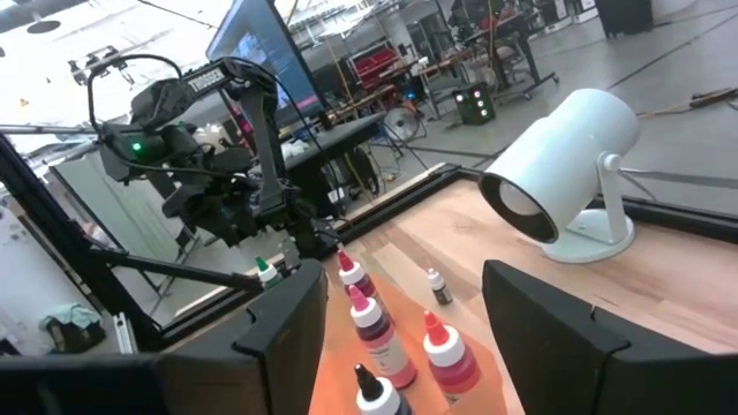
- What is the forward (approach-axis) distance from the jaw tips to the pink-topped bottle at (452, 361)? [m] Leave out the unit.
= 0.117
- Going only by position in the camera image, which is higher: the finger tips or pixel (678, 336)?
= the finger tips
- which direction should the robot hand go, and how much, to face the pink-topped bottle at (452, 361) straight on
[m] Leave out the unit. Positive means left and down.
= [-0.048, 0.140]
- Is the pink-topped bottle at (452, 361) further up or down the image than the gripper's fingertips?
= down
